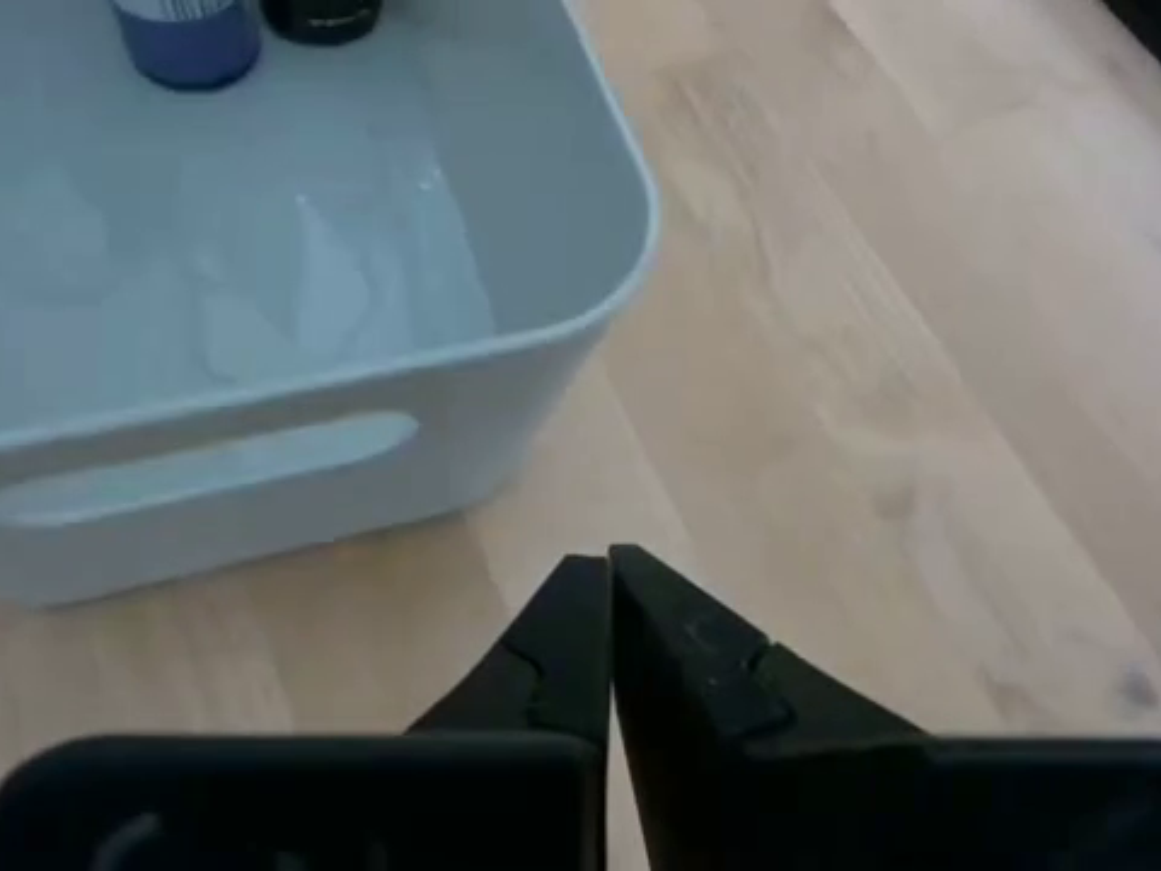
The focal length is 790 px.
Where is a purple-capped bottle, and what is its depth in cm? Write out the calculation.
Position in the image: (218, 47)
Edge pixels: (126, 44), (260, 44)
Apparent size = 260 - 126 = 134 px
True size ≈ 3.3 cm
Distance = focal length · true size / apparent size = 790 · 3.3 / 134 = 19.5 cm
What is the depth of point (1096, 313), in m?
0.22
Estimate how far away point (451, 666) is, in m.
0.16
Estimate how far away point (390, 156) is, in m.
0.21
